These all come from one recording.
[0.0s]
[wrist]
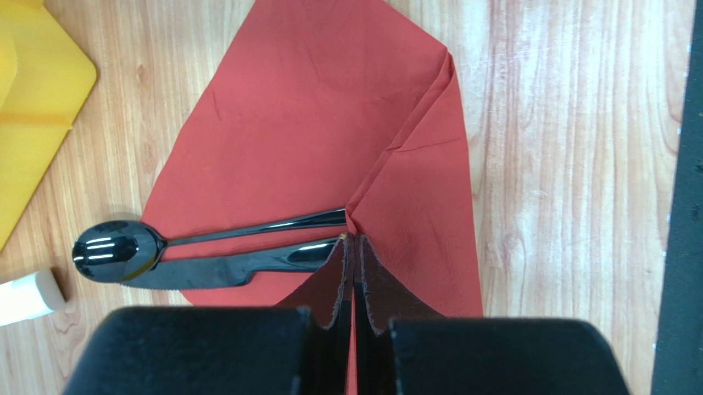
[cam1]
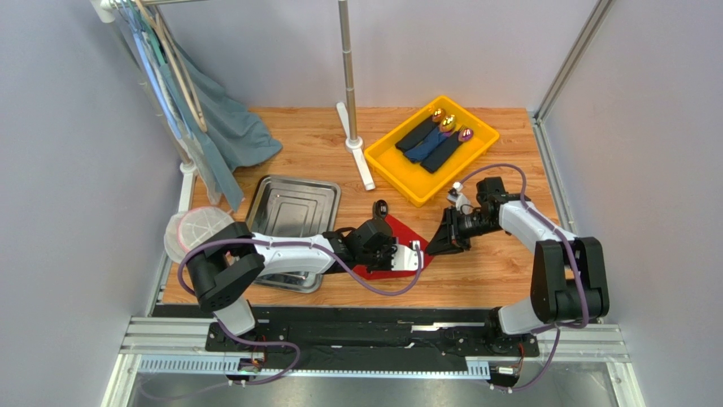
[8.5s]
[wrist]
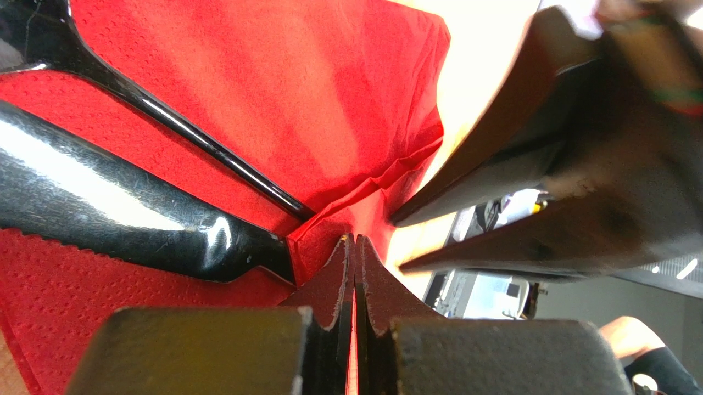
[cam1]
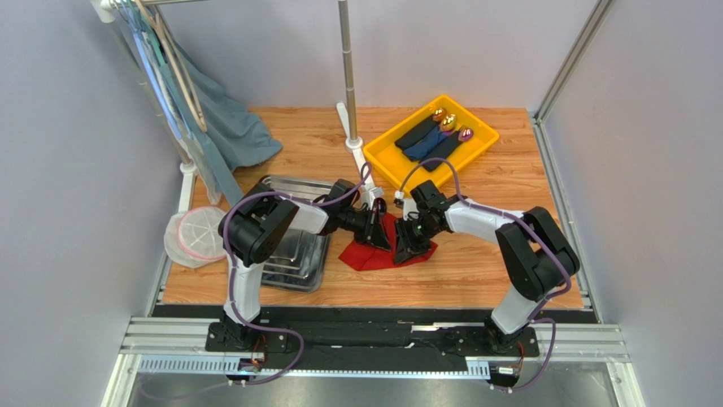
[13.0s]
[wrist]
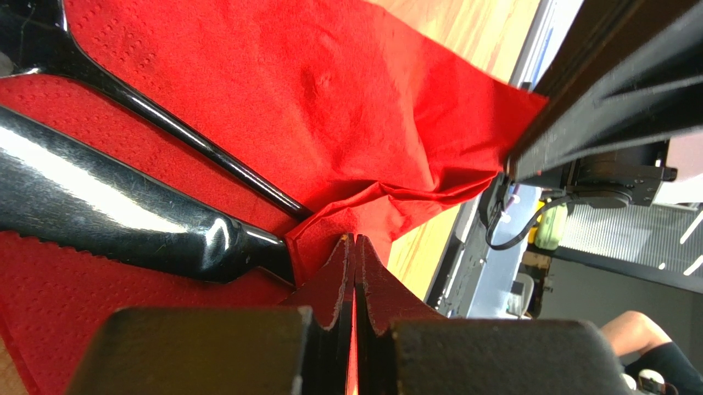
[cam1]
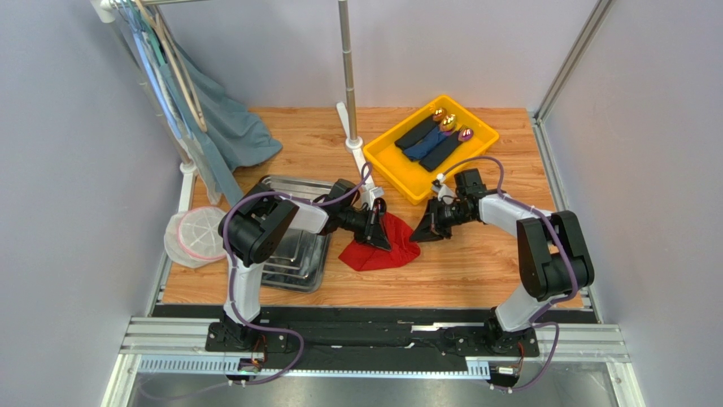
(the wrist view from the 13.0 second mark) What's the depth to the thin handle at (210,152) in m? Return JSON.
{"answer_m": 0.093}

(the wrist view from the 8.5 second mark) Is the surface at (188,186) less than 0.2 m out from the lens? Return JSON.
{"answer": true}

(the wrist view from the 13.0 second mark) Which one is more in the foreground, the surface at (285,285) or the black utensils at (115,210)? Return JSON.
{"answer": "black utensils at (115,210)"}

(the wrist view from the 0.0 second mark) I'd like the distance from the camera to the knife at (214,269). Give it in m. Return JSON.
{"answer_m": 0.207}

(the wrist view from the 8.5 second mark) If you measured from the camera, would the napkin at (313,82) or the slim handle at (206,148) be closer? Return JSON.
{"answer": "slim handle"}

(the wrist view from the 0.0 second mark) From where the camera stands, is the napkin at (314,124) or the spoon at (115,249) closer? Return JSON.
{"answer": "napkin"}

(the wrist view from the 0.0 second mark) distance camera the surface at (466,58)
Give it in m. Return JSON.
{"answer_m": 0.152}

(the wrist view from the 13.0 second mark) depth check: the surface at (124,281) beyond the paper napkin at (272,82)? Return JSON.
{"answer": false}

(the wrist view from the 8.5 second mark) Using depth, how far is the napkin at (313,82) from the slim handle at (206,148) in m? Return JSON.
{"answer_m": 0.046}

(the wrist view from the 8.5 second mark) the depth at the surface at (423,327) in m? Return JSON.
{"answer_m": 0.032}

